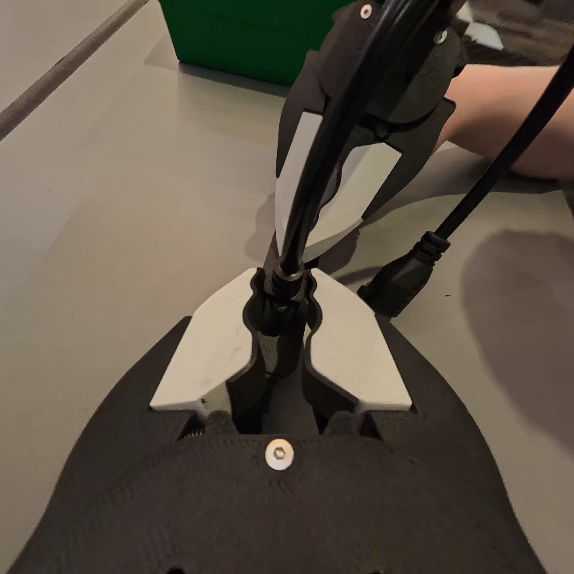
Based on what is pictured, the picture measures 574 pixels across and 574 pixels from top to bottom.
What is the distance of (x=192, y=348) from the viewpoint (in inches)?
3.13

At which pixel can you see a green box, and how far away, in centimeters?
[233, 37], 26.6 centimeters

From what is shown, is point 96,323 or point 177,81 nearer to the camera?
point 96,323

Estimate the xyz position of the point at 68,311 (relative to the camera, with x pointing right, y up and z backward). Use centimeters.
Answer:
(-15.0, -1.7, -16.5)

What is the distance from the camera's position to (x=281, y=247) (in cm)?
16.7

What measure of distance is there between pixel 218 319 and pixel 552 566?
0.778ft

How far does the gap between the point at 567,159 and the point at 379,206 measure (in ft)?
0.89

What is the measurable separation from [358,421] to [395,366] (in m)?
0.02

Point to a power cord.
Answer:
(313, 186)

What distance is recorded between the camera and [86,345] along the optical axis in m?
0.16

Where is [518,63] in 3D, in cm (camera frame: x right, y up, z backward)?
(35.8, 34.5, -37.2)

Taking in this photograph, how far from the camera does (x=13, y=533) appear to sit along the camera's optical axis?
11.9 cm

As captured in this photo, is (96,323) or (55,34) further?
(55,34)

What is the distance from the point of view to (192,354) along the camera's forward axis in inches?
3.03

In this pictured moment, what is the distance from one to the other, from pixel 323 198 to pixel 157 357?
158 mm

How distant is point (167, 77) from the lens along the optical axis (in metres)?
0.29

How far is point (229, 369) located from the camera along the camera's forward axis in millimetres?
72

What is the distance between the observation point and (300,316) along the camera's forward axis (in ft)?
0.60
